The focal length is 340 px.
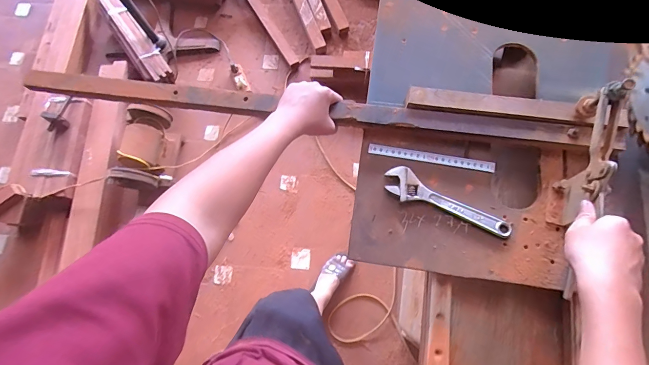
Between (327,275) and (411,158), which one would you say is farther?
(327,275)

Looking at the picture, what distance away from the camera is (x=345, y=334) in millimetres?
1261

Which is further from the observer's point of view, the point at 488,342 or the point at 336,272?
the point at 336,272

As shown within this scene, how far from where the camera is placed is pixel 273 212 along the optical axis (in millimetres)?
1418

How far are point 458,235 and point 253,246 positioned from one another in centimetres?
100.5

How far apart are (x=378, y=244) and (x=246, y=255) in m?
0.953

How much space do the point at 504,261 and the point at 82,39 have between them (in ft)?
6.847

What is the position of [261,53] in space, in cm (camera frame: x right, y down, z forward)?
(-31.1, -63.7, 169.8)

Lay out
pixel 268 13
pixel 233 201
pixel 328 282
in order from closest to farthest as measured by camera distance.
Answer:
pixel 233 201 < pixel 328 282 < pixel 268 13

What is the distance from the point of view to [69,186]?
133.2 cm

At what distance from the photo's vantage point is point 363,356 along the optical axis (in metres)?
1.238

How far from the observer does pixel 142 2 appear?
179.7cm

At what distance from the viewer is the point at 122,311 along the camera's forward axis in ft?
0.649

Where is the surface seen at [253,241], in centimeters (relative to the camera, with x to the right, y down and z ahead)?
(-28.7, 24.0, 138.5)

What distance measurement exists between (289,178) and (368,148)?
2.990ft

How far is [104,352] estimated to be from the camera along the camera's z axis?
0.591 feet

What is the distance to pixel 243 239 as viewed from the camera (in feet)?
4.547

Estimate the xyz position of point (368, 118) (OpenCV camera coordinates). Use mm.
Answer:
(71, -104, 553)

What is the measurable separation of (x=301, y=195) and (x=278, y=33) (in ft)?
2.737

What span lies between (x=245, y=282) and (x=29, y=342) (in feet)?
4.011

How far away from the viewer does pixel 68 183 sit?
1.339 meters

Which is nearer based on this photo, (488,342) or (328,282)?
(488,342)

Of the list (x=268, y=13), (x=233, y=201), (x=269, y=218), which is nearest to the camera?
(x=233, y=201)
